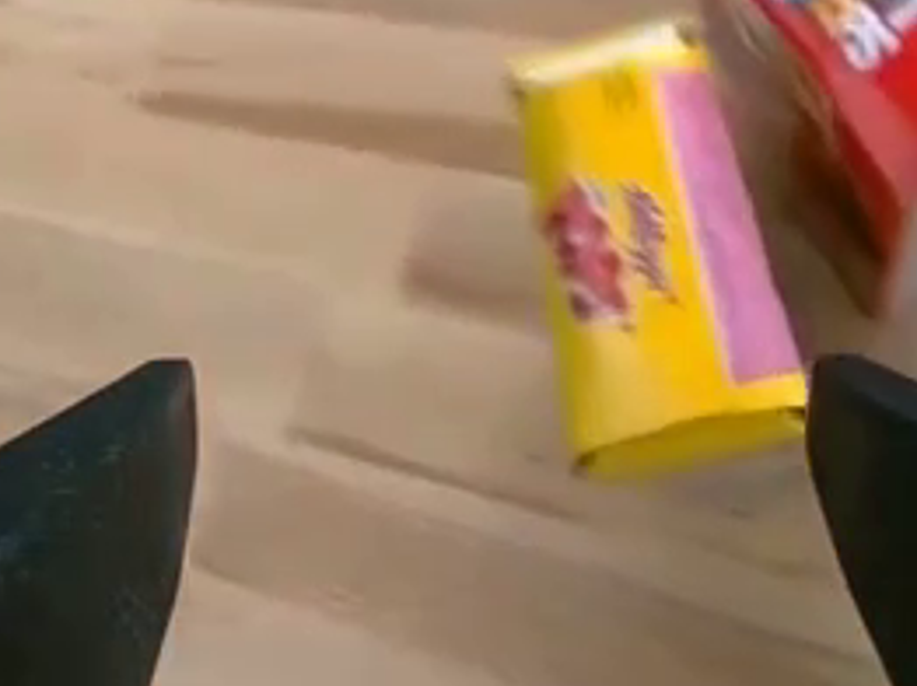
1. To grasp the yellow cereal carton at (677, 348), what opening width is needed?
3.5 centimetres.
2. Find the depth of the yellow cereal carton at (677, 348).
18.4 centimetres.
